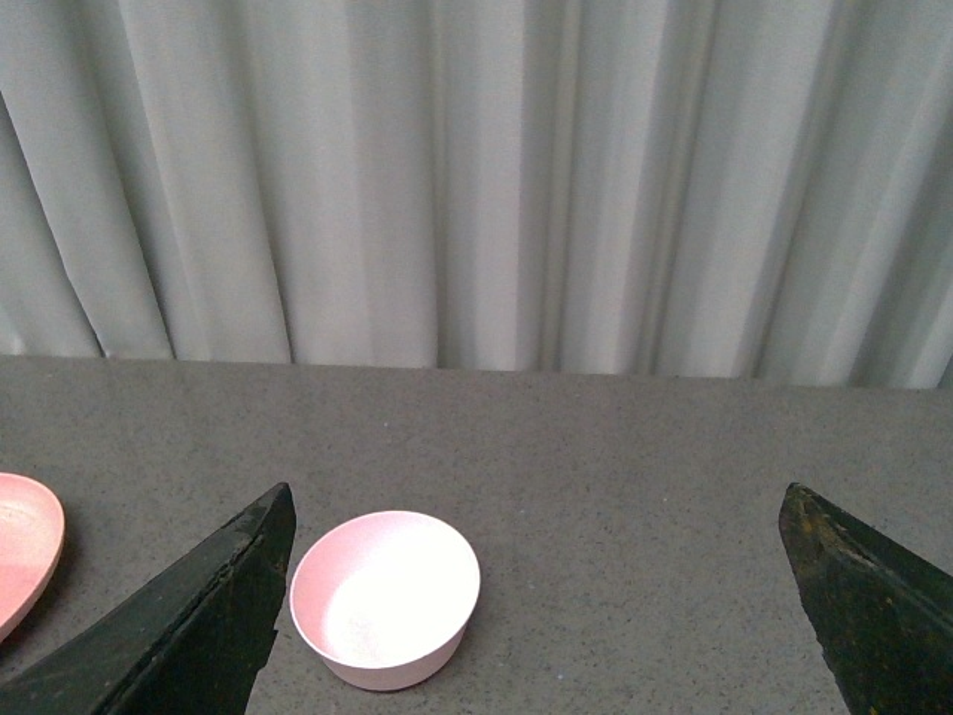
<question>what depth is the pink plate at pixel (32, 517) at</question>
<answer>467 mm</answer>
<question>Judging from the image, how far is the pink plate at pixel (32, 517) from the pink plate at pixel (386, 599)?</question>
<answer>296 mm</answer>
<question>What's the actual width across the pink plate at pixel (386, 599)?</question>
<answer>117 mm</answer>
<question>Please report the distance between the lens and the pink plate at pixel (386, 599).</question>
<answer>424 mm</answer>
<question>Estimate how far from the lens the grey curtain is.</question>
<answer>604 mm</answer>
